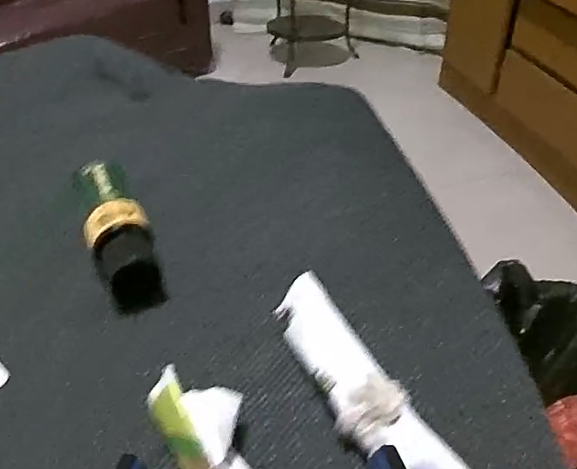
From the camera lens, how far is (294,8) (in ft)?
6.085

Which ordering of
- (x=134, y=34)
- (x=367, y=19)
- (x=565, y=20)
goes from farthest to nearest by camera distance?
(x=367, y=19) > (x=134, y=34) > (x=565, y=20)

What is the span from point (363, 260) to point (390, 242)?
16 millimetres

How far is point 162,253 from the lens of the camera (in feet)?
0.636

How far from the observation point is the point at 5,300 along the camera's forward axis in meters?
0.174

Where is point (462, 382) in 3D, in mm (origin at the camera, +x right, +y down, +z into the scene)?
(54, 44, 152)

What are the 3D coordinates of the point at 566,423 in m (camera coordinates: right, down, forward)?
(0.182, 0.113, 0.291)

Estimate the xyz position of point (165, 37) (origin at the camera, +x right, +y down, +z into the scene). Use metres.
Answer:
(-0.374, -0.641, 1.566)

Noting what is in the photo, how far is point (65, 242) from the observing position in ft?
0.654

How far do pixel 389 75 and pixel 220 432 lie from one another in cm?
177.5

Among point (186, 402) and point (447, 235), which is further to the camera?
point (447, 235)

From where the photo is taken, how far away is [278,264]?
0.625 feet

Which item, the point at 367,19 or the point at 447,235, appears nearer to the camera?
the point at 447,235

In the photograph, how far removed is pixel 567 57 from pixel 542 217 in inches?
15.86

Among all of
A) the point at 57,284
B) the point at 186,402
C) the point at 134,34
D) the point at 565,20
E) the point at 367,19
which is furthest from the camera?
the point at 367,19

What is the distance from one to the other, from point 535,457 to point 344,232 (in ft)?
0.360

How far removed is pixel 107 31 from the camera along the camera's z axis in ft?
4.753

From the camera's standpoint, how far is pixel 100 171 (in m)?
0.212

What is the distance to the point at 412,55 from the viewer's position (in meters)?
1.915

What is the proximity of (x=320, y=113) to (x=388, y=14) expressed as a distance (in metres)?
1.788

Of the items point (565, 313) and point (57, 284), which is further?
point (565, 313)

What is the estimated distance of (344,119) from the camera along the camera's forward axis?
0.928ft

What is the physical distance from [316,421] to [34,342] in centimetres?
9.6
